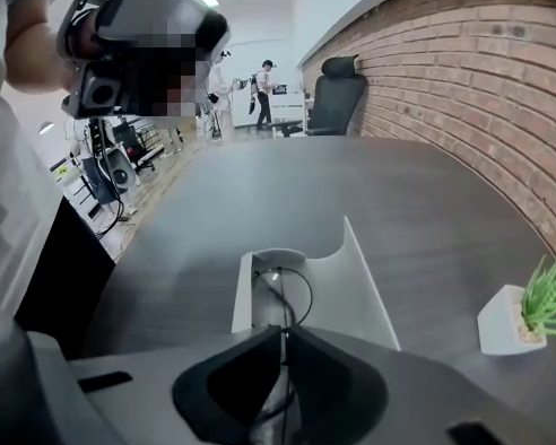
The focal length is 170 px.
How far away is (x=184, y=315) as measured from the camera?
0.412 feet

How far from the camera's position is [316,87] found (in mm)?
1240

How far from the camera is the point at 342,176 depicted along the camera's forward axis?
0.283m

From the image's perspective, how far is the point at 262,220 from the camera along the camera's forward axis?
21.0 centimetres

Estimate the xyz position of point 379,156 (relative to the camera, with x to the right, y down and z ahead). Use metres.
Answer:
(0.235, -0.161, 0.357)

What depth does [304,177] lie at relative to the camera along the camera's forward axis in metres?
0.288

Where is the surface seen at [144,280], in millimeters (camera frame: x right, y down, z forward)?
(-151, 61, 156)

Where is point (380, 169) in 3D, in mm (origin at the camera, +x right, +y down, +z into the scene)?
(198, -107, 300)

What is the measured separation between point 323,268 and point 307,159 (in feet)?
0.879

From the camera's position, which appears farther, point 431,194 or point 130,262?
point 431,194

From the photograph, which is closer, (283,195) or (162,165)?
(283,195)

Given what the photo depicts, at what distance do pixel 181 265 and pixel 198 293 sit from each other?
45 millimetres

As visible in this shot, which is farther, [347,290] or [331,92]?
[331,92]

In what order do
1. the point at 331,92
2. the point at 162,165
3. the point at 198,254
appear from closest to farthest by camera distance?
1. the point at 198,254
2. the point at 331,92
3. the point at 162,165

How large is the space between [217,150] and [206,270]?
1.349ft

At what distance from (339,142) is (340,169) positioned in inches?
7.57

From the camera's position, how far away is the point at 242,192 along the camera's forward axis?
0.268 metres

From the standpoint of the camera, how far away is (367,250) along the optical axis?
160mm

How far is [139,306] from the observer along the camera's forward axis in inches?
5.21

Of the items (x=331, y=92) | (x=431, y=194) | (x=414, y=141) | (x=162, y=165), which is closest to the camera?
(x=431, y=194)

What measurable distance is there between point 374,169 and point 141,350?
422 millimetres

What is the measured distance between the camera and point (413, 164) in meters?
0.328

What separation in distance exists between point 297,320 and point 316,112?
1.554m
